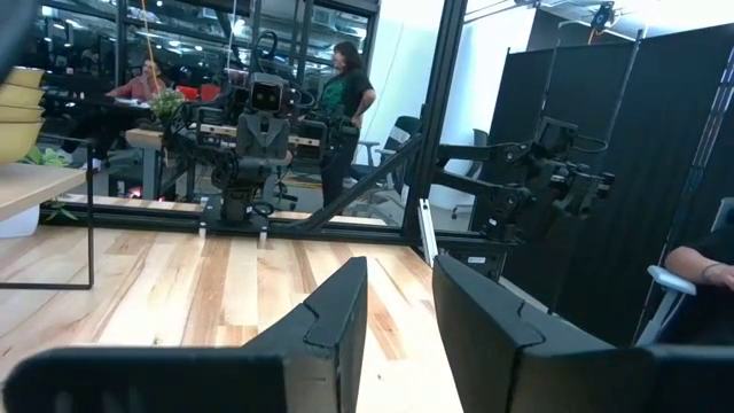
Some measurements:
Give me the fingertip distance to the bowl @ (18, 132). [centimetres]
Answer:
41.2 cm
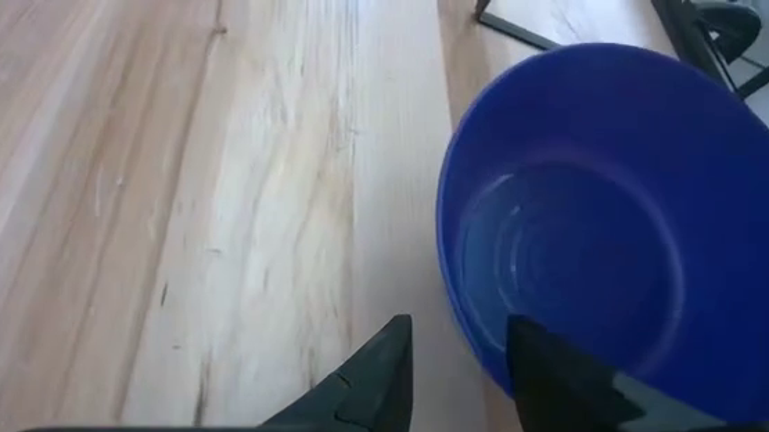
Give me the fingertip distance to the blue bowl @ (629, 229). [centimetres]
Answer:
7.8 cm
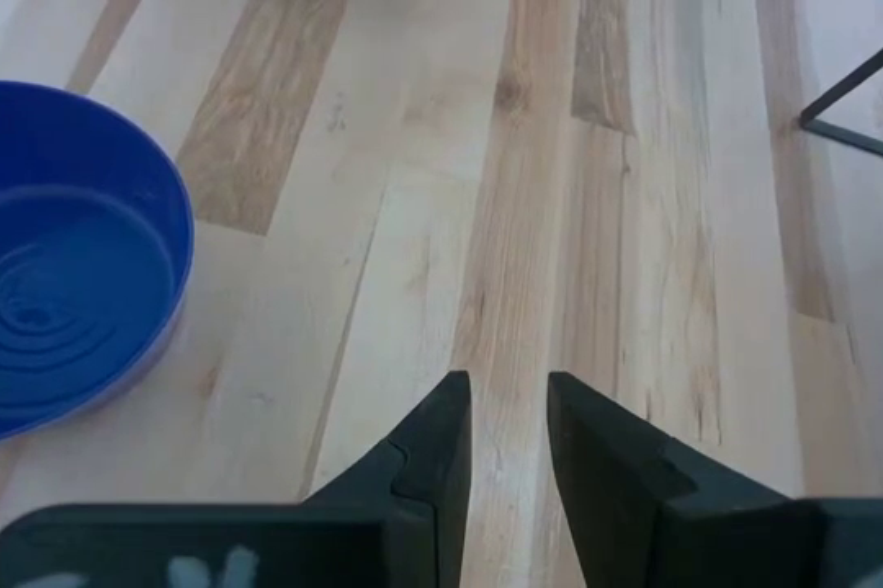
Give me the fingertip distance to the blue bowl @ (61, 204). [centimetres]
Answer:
19.6 cm
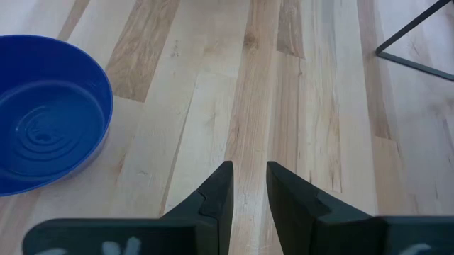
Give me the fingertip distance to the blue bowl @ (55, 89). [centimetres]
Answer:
19.6 cm
